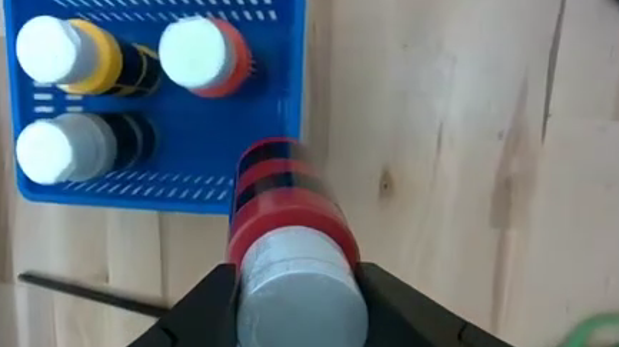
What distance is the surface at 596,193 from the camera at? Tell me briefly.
The surface at 596,193 lies at roughly 27.6 cm from the camera.
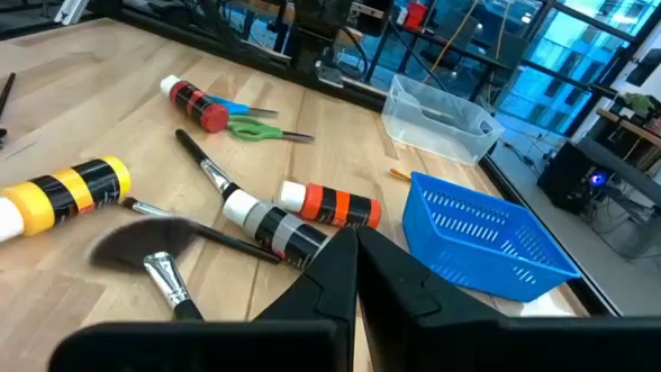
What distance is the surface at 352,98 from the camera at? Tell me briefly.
The surface at 352,98 lies at roughly 71.9 cm from the camera.
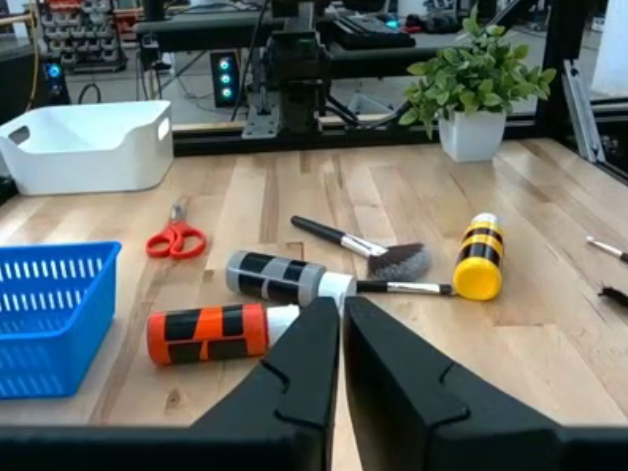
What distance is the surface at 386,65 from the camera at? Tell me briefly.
The surface at 386,65 lies at roughly 115.4 cm from the camera.
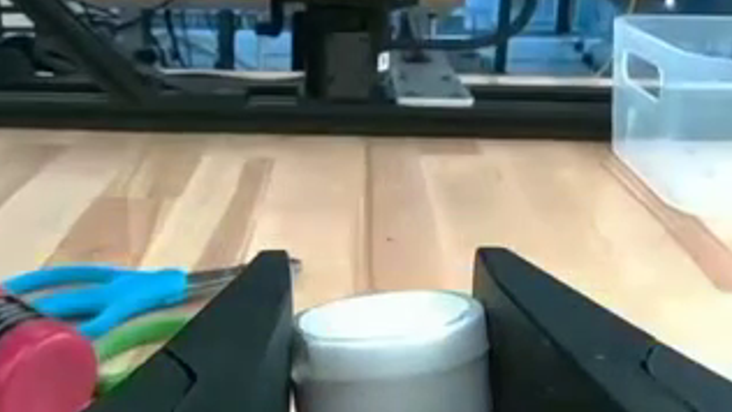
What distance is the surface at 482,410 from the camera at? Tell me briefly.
The surface at 482,410 lies at roughly 9.4 cm from the camera.
